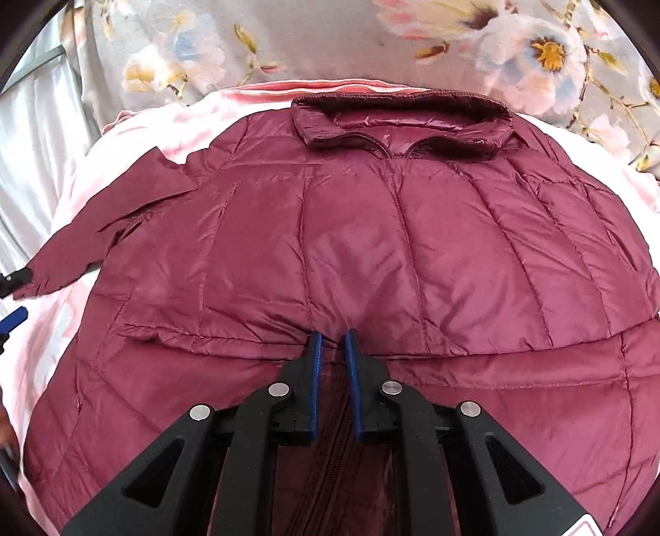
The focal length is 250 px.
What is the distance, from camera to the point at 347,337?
108 mm

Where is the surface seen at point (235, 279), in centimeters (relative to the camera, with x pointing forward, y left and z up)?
(14.0, 5.6, -0.2)

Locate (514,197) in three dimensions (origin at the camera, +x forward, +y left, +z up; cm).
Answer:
(14.9, -13.6, 5.9)

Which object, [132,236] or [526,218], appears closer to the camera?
[526,218]

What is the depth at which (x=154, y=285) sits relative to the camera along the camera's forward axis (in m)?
0.15

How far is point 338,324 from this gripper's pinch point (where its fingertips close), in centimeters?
1.7

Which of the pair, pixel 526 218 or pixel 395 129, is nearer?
pixel 526 218

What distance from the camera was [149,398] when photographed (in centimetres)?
9.8

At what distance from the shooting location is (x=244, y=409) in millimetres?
64

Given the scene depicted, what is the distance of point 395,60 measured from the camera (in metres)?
0.27

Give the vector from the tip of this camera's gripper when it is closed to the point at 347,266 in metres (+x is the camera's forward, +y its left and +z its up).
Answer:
(0.003, -0.007, 0.041)

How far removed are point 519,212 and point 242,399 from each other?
0.669 feet

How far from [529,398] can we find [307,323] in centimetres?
11.4

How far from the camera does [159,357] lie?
0.12 m

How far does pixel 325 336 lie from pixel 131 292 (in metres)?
0.16

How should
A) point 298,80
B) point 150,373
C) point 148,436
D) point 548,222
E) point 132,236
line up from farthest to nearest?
point 298,80 → point 132,236 → point 548,222 → point 150,373 → point 148,436

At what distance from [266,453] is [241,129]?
1.097 ft

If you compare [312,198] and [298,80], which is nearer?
[312,198]

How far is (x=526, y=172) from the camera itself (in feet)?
0.53

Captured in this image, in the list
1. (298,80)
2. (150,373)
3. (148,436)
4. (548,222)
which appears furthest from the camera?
(298,80)

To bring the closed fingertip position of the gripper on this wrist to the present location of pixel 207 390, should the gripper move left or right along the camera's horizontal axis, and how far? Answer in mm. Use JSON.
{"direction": "left", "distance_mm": 61}

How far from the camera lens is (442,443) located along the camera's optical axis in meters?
0.06

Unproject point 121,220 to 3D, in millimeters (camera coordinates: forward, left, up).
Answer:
(208, 237, 62)

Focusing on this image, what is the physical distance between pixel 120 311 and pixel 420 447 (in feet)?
0.67

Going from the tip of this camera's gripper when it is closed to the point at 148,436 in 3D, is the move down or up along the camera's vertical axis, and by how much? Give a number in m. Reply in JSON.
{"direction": "down", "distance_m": 0.044}

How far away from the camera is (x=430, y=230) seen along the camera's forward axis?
0.14m

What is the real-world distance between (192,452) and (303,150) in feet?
0.84
